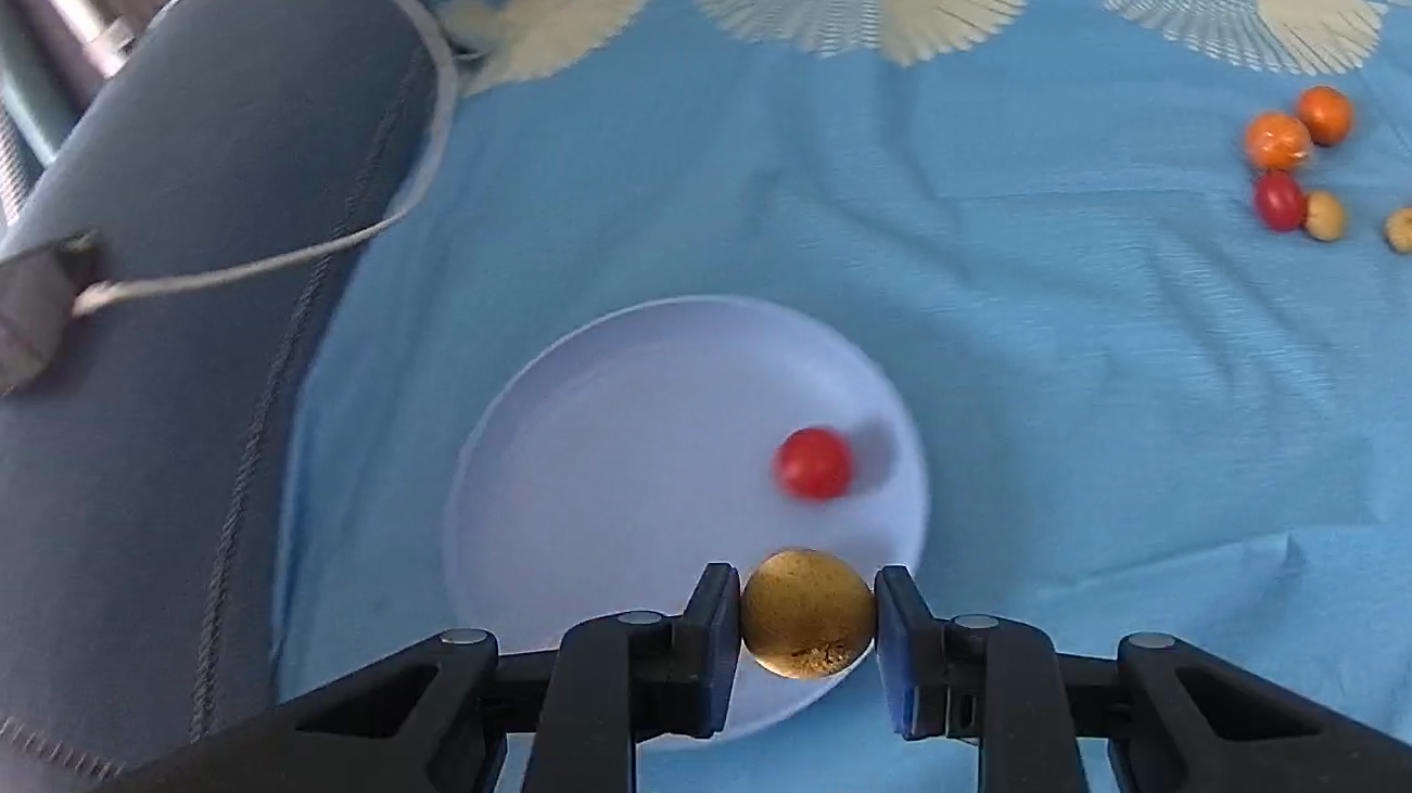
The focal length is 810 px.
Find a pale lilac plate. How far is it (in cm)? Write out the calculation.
Location: (574, 468)
Edges: (447, 507), (907, 408)
Span in pixels = √((907 − 447)² + (507 − 408)²) = 471 px
True span ≈ 19.9 cm
Depth = focal length × true span ÷ span in pixels = 810 × 19.9 ÷ 471 = 34.2 cm
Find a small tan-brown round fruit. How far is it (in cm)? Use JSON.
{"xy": [808, 611], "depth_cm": 12.7}
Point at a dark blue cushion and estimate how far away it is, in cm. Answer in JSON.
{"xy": [183, 207], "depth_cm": 29.6}
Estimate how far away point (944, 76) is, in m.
0.464
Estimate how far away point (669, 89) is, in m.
0.479
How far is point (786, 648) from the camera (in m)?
0.127
